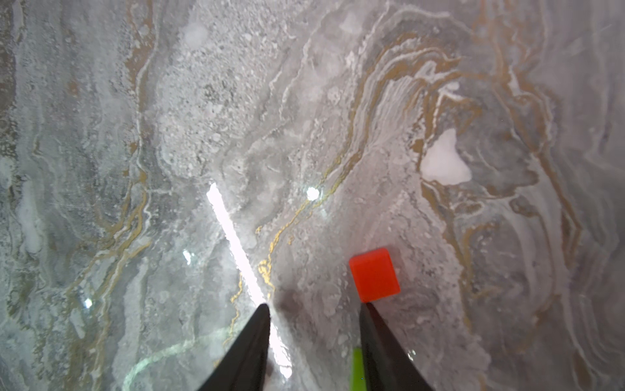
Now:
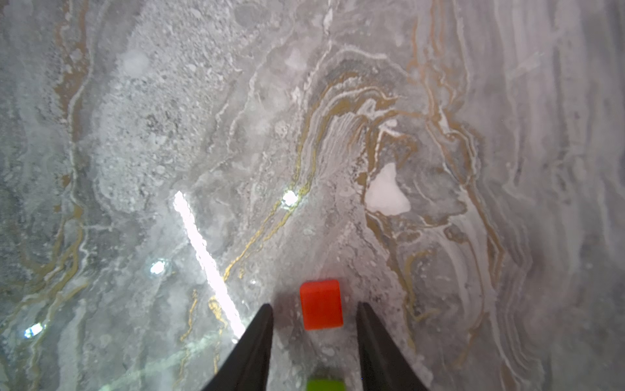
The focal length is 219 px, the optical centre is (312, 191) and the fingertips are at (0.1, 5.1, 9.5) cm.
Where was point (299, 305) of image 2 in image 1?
[348, 274]
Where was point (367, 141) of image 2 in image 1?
[425, 106]
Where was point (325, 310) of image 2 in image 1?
[377, 279]
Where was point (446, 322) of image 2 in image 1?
[508, 302]
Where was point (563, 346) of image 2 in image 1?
out of view
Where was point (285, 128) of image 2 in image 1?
[338, 94]
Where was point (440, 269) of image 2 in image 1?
[503, 245]
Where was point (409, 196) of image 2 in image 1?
[470, 164]
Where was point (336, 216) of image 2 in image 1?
[388, 185]
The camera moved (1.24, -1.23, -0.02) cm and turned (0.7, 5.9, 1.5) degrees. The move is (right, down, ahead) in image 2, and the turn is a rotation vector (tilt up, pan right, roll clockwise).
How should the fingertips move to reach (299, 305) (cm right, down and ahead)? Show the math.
In image 1: (348, 274)
Lens distortion: small, but non-square pixels can throw off triangulation
Depth ≈ 9.9 cm
Right of the camera ≈ -0.6 cm
Down from the camera ≈ 4.8 cm
Offset = (right, down, depth) − fingertips = (-0.6, 4.8, 9.9) − (0.1, 5.1, 9.5) = (-0.7, -0.3, 0.4) cm
Between the fingers? yes
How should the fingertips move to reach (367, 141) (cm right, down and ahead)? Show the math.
In image 1: (425, 106)
Lens distortion: small, but non-square pixels can throw off triangulation
Depth ≈ 9.5 cm
Right of the camera ≈ 2.4 cm
Down from the camera ≈ -2.0 cm
Offset = (right, down, depth) − fingertips = (2.4, -2.0, 9.5) − (0.1, 5.1, 9.5) = (2.3, -7.1, 0.0) cm
Between the fingers? no
